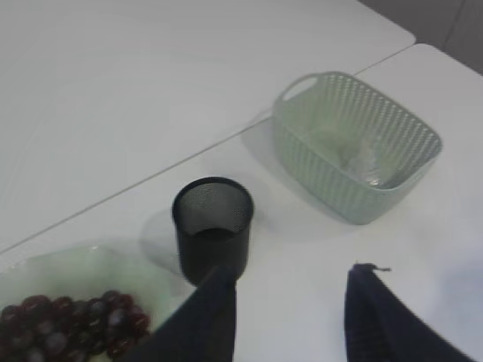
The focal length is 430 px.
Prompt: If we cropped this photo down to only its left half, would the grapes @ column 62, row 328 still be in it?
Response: Yes.

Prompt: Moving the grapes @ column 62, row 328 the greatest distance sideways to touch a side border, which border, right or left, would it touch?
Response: Right.

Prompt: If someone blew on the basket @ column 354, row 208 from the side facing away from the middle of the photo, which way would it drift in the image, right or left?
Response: Left.

